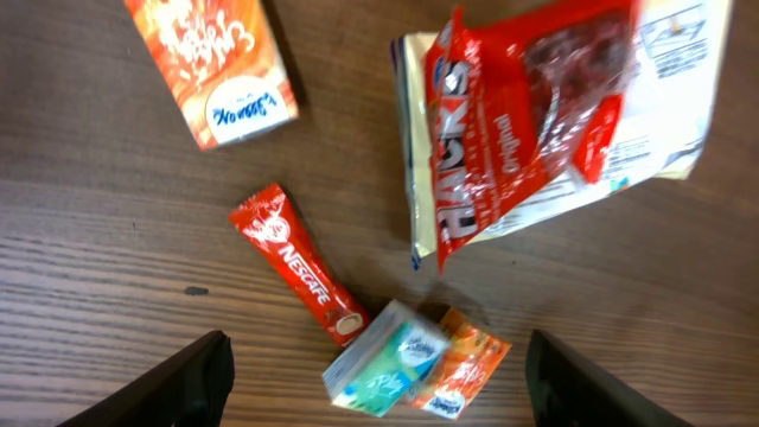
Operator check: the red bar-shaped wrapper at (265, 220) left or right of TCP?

left

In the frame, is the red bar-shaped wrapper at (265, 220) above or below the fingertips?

above

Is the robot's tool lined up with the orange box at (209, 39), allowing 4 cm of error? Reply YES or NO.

NO

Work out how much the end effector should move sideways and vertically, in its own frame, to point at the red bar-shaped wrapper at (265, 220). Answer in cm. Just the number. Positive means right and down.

[-6.3, 2.4]

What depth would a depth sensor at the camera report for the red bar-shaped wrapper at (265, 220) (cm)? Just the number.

21.3

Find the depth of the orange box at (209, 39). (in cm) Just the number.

16.8

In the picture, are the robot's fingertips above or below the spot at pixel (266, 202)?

below

